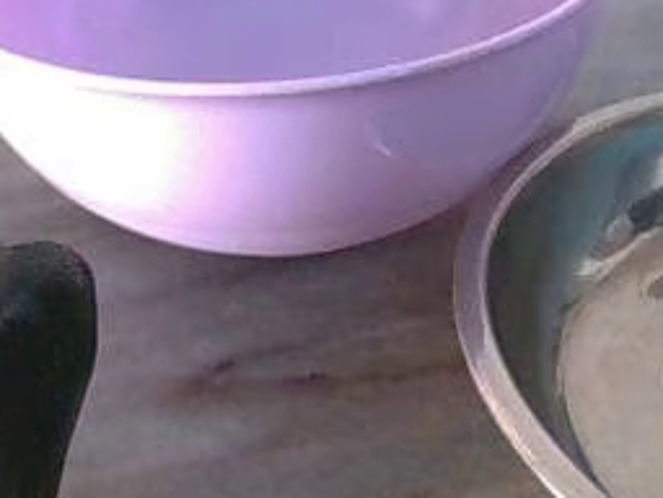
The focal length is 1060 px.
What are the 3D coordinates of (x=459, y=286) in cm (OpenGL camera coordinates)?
(2.0, -0.6, -17.1)

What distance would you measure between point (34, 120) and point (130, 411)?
5.4 cm

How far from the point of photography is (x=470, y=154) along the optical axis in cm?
18.2

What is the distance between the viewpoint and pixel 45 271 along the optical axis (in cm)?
8.7

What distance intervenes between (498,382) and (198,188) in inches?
2.31

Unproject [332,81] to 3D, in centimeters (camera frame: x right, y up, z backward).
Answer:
(0.0, 2.5, -15.5)

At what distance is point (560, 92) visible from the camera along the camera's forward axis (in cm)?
19.3

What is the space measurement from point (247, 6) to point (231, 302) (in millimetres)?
87

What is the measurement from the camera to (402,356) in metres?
0.20

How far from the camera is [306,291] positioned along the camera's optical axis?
8.23 inches

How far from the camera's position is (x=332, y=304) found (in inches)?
8.11

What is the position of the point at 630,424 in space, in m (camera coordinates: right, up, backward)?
(0.050, -0.030, -0.178)

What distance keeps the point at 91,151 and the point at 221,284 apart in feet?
0.16

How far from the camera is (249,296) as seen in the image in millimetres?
209

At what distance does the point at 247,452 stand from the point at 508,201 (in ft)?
0.21

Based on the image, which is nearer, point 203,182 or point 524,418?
point 524,418

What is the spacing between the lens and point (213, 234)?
186 millimetres

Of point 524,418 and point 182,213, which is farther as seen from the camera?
point 182,213

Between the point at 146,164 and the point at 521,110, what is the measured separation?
0.213ft

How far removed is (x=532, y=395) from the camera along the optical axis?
0.17m
